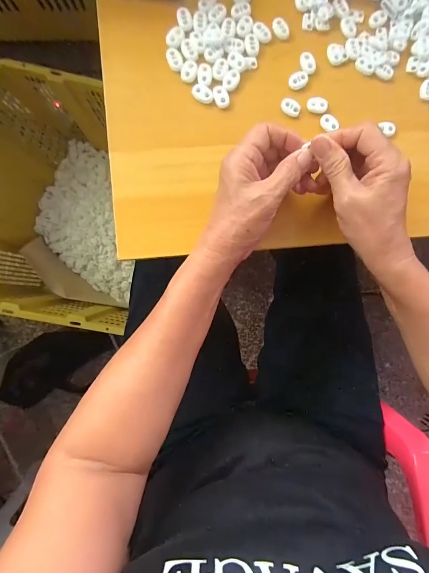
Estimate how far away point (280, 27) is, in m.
0.327
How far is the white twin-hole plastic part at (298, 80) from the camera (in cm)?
33.1
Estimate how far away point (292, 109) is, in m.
0.323
